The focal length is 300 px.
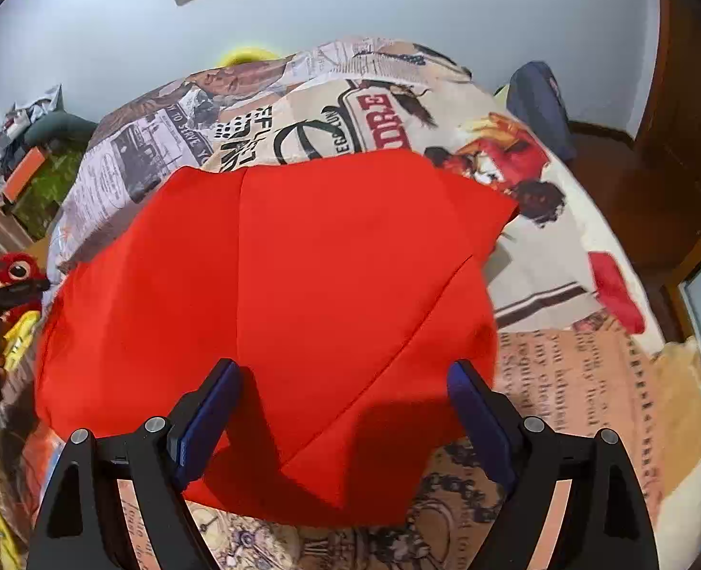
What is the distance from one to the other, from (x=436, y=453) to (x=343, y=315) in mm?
90

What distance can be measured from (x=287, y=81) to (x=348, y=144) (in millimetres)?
237

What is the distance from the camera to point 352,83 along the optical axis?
0.293m

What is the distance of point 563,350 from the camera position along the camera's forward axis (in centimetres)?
14.2

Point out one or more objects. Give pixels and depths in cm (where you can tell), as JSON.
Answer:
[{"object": "red garment", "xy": [303, 305], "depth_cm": 13.3}, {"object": "wooden door", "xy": [686, 114]}, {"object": "newspaper-print bedspread", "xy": [590, 377]}, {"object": "dark blue bag", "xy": [538, 104], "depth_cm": 82.3}]

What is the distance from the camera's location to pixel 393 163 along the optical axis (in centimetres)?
16.8

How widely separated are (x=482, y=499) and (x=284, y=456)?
11.0 cm

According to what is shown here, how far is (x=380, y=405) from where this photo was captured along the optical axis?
11.1cm

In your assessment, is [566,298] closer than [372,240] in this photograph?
No

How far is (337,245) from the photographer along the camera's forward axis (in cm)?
14.6

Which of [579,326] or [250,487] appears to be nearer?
[250,487]

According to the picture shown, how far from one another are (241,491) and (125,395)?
8.1 centimetres

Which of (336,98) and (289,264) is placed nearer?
(289,264)

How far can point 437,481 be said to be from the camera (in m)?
0.123

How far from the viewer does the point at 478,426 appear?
80mm

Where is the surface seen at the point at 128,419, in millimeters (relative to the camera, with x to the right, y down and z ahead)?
(-115, 70, 108)

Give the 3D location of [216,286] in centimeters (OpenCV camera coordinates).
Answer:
(-7.1, 0.1, 14.4)

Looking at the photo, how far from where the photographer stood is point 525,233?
236 mm
